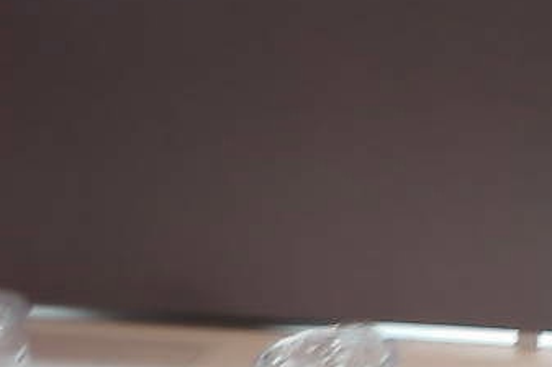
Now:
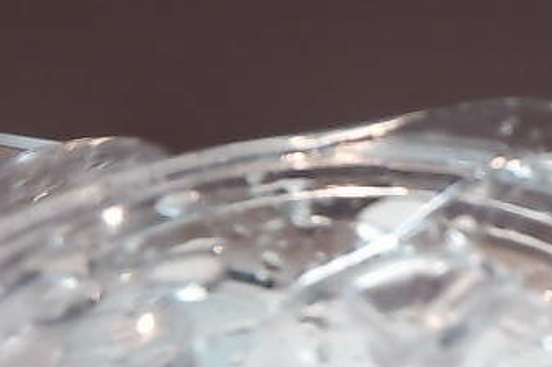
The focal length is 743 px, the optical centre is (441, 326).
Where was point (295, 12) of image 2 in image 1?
[76, 189]
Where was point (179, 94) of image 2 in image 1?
out of view
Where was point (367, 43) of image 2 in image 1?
[136, 209]
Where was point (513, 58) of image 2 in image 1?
[243, 217]
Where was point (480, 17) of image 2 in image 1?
[217, 193]
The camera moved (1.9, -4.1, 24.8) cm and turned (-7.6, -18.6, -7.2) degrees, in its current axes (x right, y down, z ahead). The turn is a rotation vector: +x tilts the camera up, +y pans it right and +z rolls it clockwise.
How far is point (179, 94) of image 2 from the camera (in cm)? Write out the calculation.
In image 1: out of view, so can't triangulate
Estimated depth: about 63.4 cm
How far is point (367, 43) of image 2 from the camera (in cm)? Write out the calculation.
In image 1: (136, 209)
Lens distortion: small
With the camera's turn undone = (136, 209) rotated by (7.6, 18.6, 7.2) degrees = (409, 95)
Shift in y = 95 - 43 = 52 px
Pixels from centre = 95 - 326 = -231 px
Depth = (focal length * move down - pixels from centre * move ahead) / shift = (743 * (-4.1) - (-231) * 24.8) / 52 = (-3046.3 - (-5728.8)) / 52 = 2682.5 / 52 = 51.6 cm
